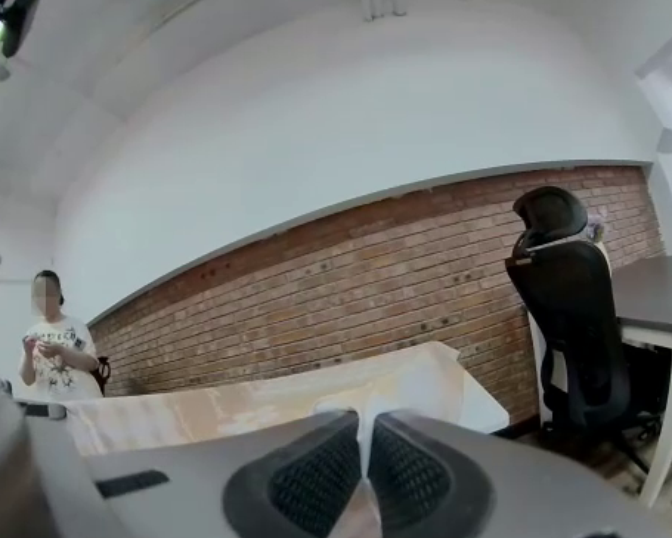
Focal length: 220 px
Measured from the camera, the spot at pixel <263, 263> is 122.0 cm away.
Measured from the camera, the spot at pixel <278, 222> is 108.2 cm away.
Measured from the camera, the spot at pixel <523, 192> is 97.8 cm away.
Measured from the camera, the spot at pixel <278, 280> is 119.1 cm away.
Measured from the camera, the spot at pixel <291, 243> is 119.7 cm away.
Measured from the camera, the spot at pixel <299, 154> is 110.5 cm away.
